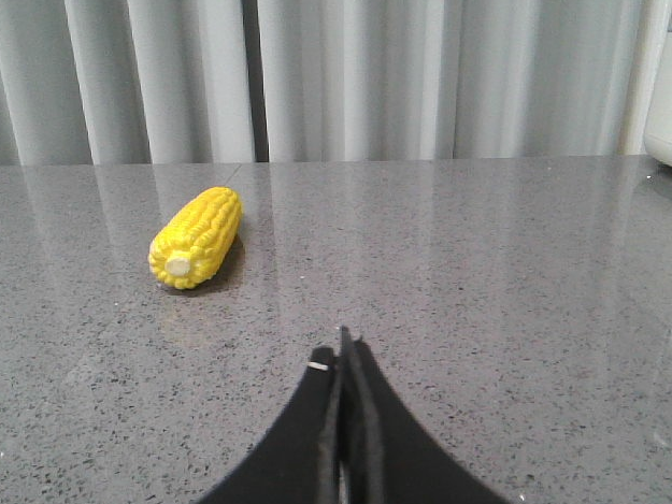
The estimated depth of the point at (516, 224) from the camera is 20 inches.
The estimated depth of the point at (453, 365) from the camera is 12 inches.
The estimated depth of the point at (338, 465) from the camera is 3 inches.
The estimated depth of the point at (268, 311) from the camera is 14 inches.
